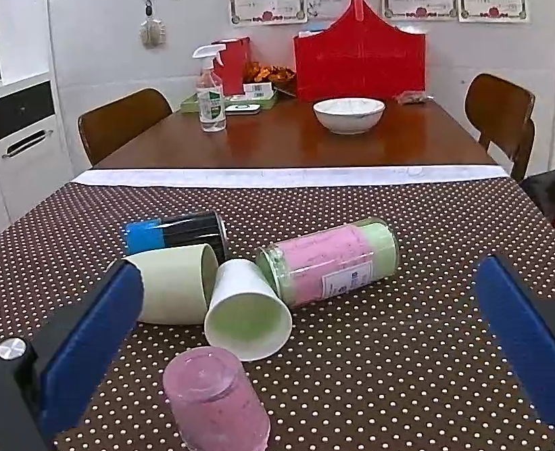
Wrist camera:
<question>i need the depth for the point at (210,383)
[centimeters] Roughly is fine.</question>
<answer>Depth: 26 cm.</answer>
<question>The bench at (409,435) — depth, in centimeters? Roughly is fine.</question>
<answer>Roughly 27 cm from the viewpoint.</answer>
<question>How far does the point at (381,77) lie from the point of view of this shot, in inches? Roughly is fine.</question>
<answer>47 in, roughly.</answer>
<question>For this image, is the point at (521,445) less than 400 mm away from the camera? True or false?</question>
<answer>true</answer>
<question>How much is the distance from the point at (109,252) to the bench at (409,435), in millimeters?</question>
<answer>Roughly 429 mm.</answer>
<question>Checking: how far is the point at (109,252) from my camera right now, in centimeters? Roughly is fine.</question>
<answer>It's 54 cm away.</answer>
